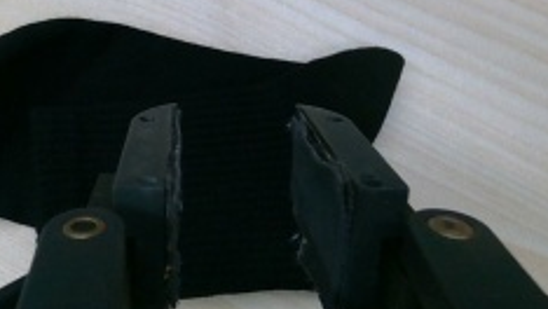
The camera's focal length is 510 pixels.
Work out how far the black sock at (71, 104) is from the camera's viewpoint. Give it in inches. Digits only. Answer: 7.3
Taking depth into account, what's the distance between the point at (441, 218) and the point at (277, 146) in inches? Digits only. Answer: 4.6
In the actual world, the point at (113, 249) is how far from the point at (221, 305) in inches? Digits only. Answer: 5.2
